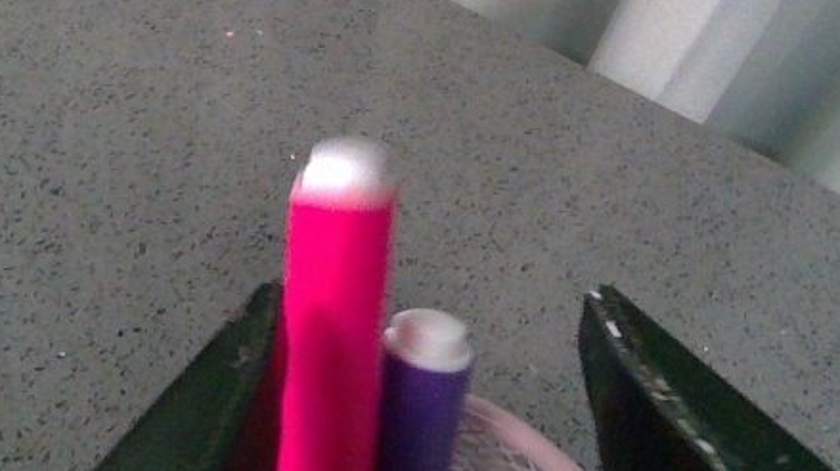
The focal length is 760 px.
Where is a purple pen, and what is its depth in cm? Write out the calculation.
Location: (425, 374)
Opposite edges: (379, 444), (451, 450)
Apparent size = sqrt((451 - 379)^2 + (450 - 444)^2) = 72 px
Physical size: about 1.0 cm
Depth = focal length * physical size / apparent size = 760 * 1.0 / 72 = 10.6 cm
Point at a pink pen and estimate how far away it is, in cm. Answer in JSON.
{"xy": [341, 209], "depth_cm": 9.4}
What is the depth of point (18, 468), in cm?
19.8
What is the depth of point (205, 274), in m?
0.25
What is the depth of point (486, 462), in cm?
12.6
